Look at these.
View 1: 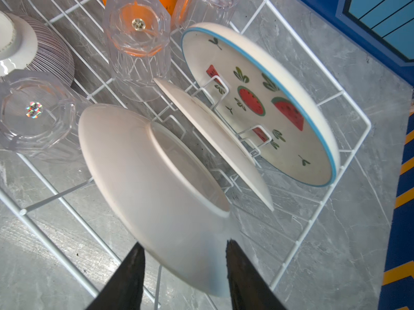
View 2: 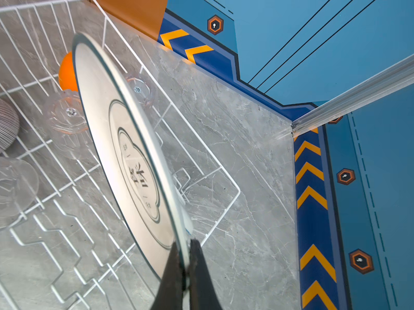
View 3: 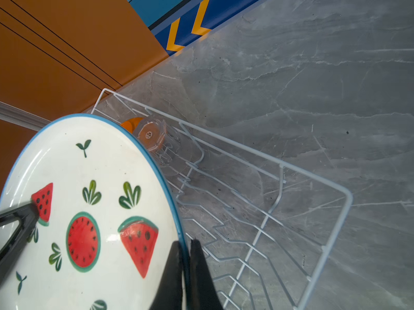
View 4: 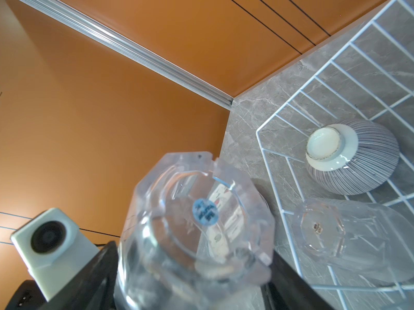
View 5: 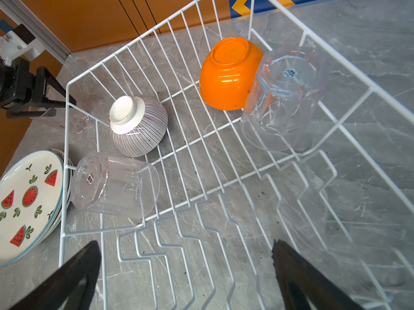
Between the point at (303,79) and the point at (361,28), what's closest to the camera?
point at (303,79)
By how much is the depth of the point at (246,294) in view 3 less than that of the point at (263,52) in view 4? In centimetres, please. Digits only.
28.1
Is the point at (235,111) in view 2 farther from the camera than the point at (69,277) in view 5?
yes
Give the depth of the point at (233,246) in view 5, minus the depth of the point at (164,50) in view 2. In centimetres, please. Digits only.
-25.8
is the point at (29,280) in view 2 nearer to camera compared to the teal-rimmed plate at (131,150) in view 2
no
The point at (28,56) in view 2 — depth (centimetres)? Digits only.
31.3
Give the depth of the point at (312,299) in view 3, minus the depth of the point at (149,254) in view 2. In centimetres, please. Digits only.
7.4
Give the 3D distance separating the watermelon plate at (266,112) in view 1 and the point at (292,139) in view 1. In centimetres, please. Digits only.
3.6
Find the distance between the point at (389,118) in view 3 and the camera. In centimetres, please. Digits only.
25.9
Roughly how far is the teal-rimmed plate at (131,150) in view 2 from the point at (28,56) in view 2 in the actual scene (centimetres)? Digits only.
39.1
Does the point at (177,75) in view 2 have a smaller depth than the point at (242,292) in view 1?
no
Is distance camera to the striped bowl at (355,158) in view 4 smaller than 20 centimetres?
no
